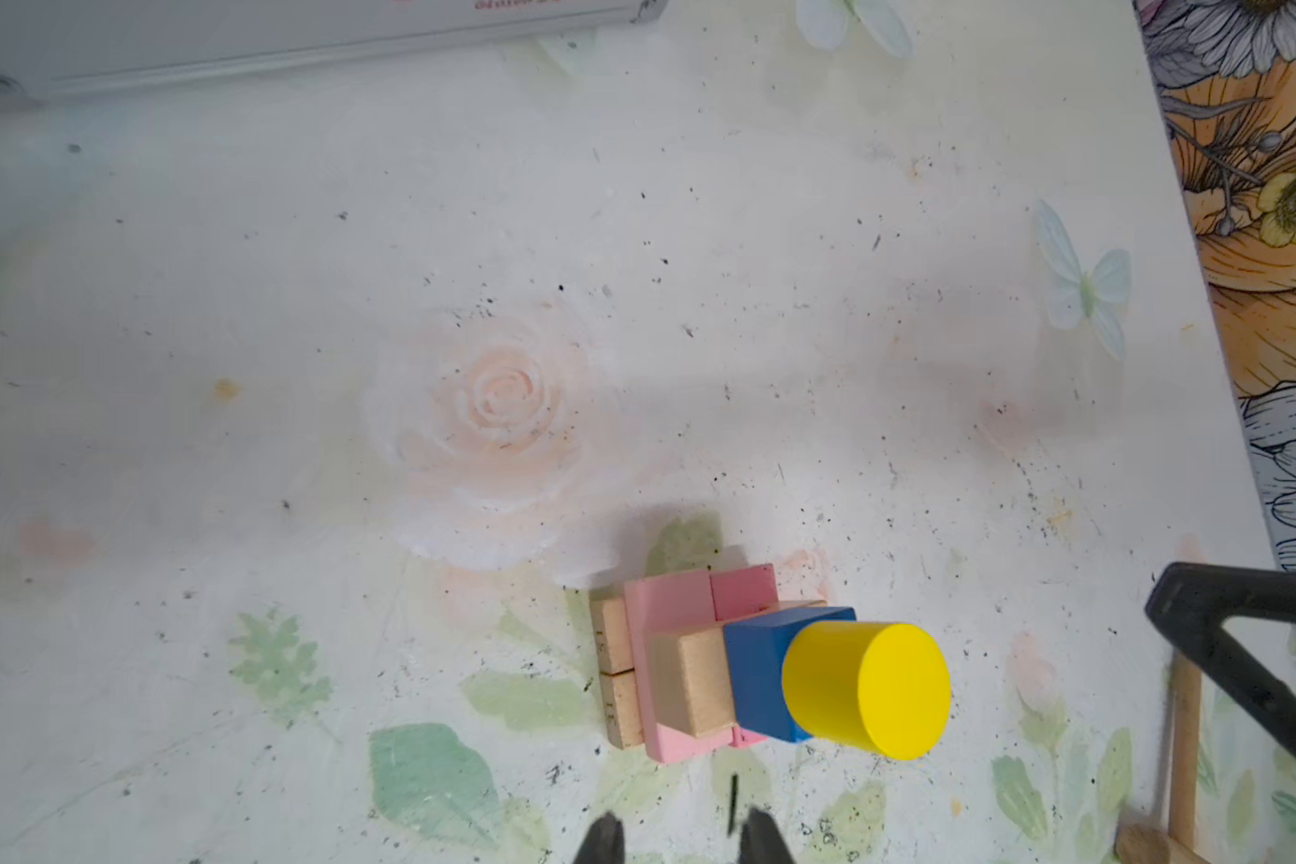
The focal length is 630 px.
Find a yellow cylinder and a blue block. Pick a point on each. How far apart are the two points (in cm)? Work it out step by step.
Yellow cylinder: at (866, 674), depth ≈ 14.6 cm
Blue block: at (760, 636), depth ≈ 18.1 cm
Gap in the image plane ≈ 2.1 cm
Depth gap = 18.1 - 14.6 = 3.5 cm
Distance = √(gap in the image plane² + depth gap²) = √(2.1² + 3.5²) = 4.1 cm
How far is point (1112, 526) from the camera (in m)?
0.40
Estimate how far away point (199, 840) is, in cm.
18.1
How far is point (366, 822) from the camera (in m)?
0.20
